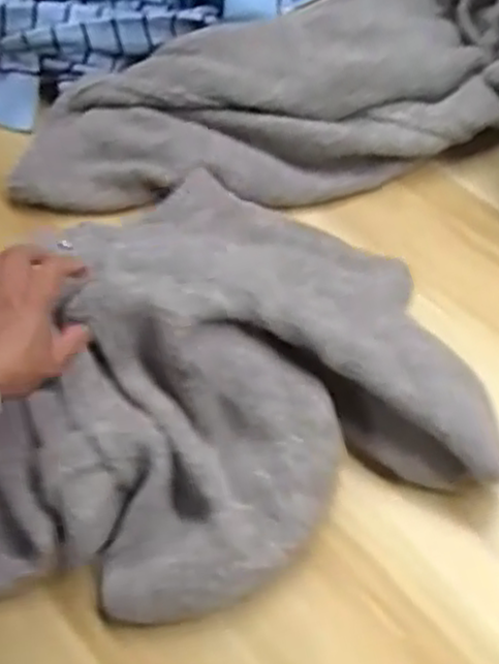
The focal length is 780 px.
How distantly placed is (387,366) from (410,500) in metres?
0.121

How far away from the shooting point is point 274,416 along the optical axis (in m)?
0.639

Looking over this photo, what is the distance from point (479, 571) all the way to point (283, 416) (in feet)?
0.670

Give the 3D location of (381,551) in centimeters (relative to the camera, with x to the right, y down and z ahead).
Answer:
(10.9, 18.0, 62.2)

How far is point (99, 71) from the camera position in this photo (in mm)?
904

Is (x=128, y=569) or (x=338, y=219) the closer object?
(x=128, y=569)

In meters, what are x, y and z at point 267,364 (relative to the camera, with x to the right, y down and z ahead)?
(0.015, 0.027, 0.639)

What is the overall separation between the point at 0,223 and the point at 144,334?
1.108 ft

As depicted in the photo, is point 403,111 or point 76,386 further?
point 403,111

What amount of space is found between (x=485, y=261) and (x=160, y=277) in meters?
0.339

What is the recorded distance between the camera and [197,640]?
0.600 m

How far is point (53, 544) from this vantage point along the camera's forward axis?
0.614 meters

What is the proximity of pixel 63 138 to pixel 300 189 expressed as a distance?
0.270 m

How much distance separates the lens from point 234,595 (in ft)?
1.992

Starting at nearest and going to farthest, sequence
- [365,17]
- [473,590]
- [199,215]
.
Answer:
[473,590]
[199,215]
[365,17]

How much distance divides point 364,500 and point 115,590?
0.698ft

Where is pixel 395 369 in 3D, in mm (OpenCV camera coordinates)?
(117, 30, 615)

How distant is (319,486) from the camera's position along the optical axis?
62.4cm

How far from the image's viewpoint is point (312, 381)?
645mm

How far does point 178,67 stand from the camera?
0.853 meters

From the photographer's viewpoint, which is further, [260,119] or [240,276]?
[260,119]

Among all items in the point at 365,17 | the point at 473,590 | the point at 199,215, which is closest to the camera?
the point at 473,590

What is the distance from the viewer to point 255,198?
83.1 cm
